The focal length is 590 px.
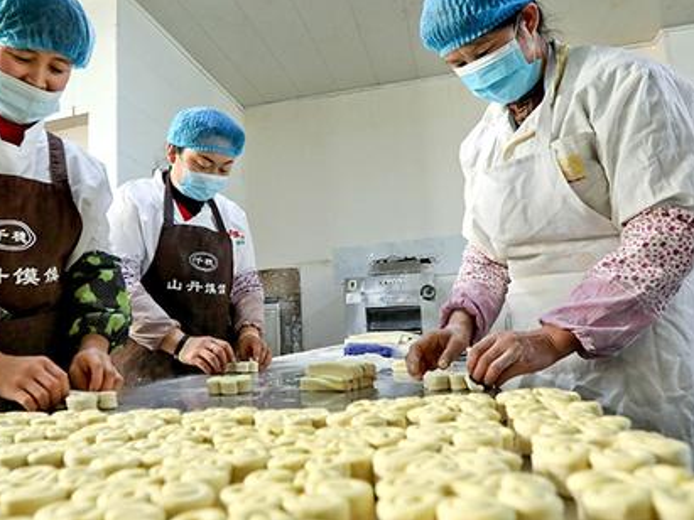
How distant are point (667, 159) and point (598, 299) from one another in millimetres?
327

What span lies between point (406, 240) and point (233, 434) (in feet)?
14.5

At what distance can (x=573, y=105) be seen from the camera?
140 centimetres

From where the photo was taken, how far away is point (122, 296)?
162 cm

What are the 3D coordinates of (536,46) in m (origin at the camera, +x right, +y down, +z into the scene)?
(0.46, -0.53, 1.51)

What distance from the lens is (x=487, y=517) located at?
1.73 ft

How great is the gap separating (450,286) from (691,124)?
141 inches

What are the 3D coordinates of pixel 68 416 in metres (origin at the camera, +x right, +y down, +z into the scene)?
(-0.51, 0.29, 1.02)

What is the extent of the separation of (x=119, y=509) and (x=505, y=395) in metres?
0.78

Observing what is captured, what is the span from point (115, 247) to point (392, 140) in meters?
3.54

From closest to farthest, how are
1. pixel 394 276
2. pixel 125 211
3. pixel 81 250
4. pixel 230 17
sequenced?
pixel 81 250
pixel 125 211
pixel 230 17
pixel 394 276

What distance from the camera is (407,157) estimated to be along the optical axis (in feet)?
17.5

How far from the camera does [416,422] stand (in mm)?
984

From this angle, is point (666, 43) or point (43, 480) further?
point (666, 43)

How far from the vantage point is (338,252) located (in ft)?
17.4

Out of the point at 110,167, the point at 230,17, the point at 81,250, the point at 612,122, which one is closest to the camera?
the point at 612,122

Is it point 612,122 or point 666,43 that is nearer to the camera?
point 612,122

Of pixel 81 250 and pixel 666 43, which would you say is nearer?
pixel 81 250

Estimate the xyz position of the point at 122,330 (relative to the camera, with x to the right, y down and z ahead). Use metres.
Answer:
(-0.63, 0.20, 1.58)

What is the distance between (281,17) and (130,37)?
104 cm

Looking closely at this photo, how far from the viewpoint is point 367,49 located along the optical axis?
15.1 ft

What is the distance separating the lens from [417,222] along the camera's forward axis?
5.24 m

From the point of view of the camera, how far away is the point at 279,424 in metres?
0.95
